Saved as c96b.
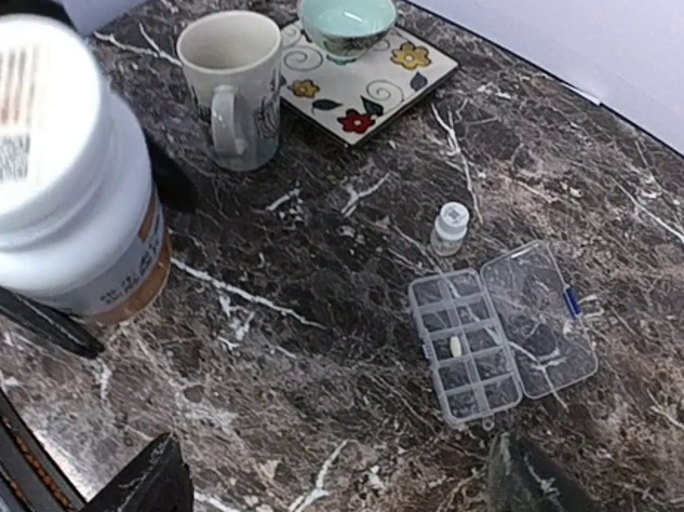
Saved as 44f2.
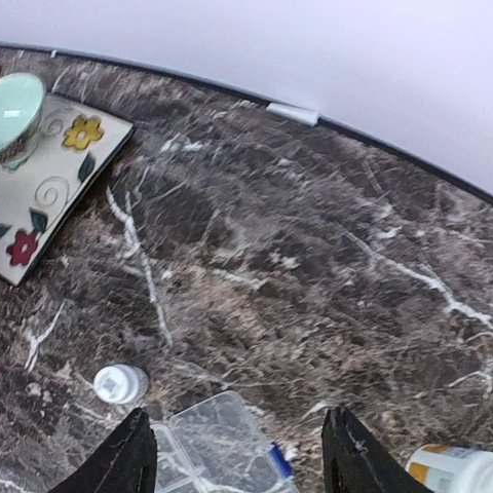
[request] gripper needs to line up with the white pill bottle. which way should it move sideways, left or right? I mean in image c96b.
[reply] left
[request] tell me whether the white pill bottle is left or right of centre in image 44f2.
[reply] right
